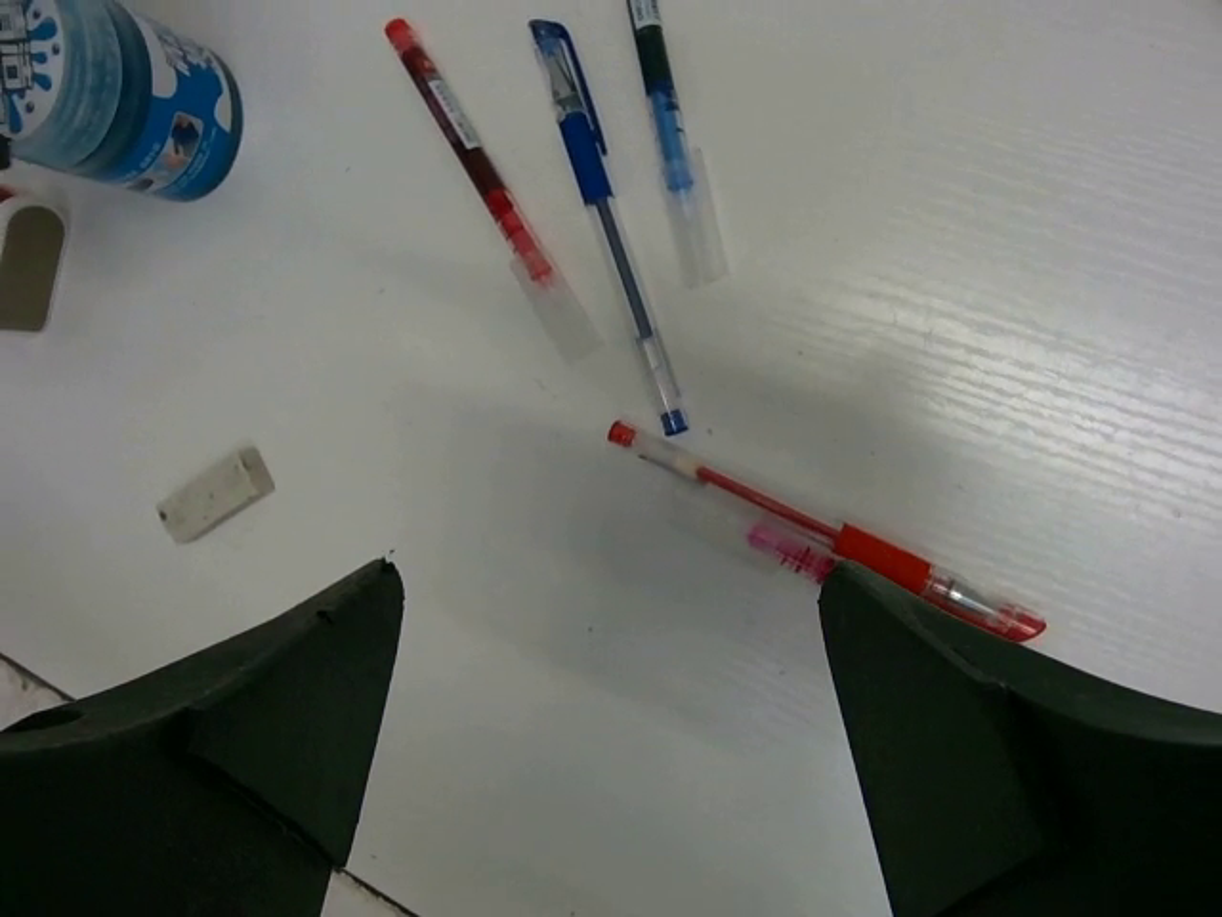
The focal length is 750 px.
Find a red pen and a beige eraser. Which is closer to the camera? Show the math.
Red pen: pixel (812, 543), depth ≈ 24.3 cm
Beige eraser: pixel (235, 482), depth ≈ 30.9 cm
Compare the depths: 24.3 < 30.9
Closer: red pen
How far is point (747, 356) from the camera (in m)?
0.248
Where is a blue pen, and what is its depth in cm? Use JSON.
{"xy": [583, 138], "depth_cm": 25.0}
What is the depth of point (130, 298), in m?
0.331
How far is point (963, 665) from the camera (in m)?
0.091
